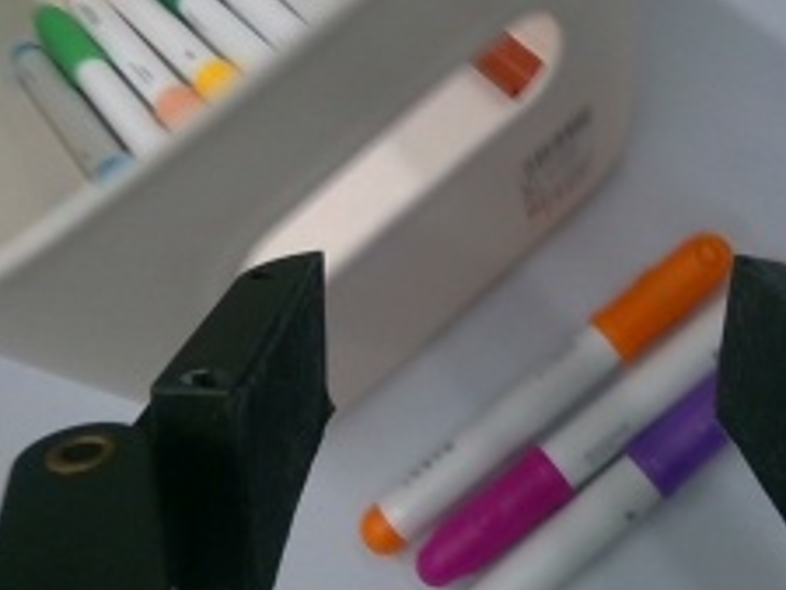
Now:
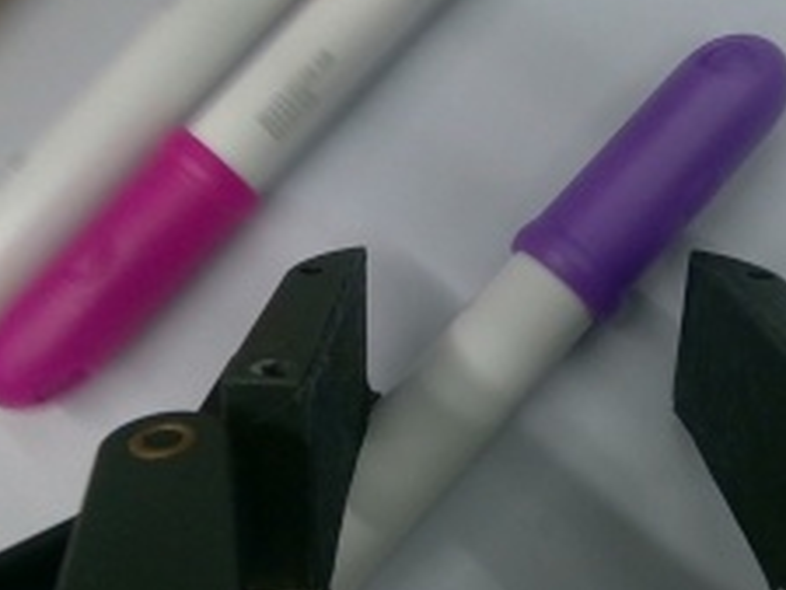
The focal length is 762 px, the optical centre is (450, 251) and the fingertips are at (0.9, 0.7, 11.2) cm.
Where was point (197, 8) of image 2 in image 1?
[552, 379]
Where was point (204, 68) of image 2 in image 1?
[553, 410]
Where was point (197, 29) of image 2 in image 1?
[551, 391]
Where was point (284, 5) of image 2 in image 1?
[602, 380]
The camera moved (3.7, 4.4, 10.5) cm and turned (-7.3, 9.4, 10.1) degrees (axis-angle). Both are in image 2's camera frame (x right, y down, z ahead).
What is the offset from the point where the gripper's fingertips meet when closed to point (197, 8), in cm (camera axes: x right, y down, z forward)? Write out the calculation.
Same point in image 1: (552, 379)
Lens distortion: small
With the camera's turn undone = (552, 379) rotated by (7.3, -9.4, -10.1) degrees = (438, 272)
Parallax in y = 272 - 8 = 264 px
Pixels from centre = 272 - 251 = 21 px
Depth = (focal length · move down - pixels from centre · move ahead) / parallax = (762 · 4.4 - 21 · 10.5) / 264 = (3352.8 - 220.5) / 264 = 3132.3 / 264 = 11.9 cm
Right of the camera = (x - centre x) · depth / focal length = (197 - 450) · 11.9 / 762 = -4.0 cm
Down from the camera = (y - centre y) · depth / focal length = (8 - 251) · 11.9 / 762 = -3.8 cm
Offset = (right, down, depth) - fingertips = (-4.0, -3.8, 11.9) - (0.9, 0.7, 11.2) = (-4.9, -4.5, 0.7) cm
Between the fingers? no
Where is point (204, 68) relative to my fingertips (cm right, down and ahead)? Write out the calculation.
Same point in image 1: (553, 410)
Lens distortion: small
With the camera's turn undone = (553, 410) rotated by (7.3, -9.4, -10.1) degrees = (444, 301)
Parallax in x = 444 - 204 = 240 px
Pixels from centre = 444 - 450 = -6 px
Depth = (focal length · move right - pixels from centre · move ahead) / parallax = (762 · 3.7 - (-6) · 10.5) / 240 = (2819.4 - (-63)) / 240 = 2882.4 / 240 = 12.0 cm
Right of the camera = (x - centre x) · depth / focal length = (204 - 450) · 12.0 / 762 = -3.9 cm
Down from the camera = (y - centre y) · depth / focal length = (68 - 251) · 12.0 / 762 = -2.9 cm
Offset = (right, down, depth) - fingertips = (-3.9, -2.9, 12.0) - (0.9, 0.7, 11.2) = (-4.8, -3.6, 0.8) cm
Between the fingers? no
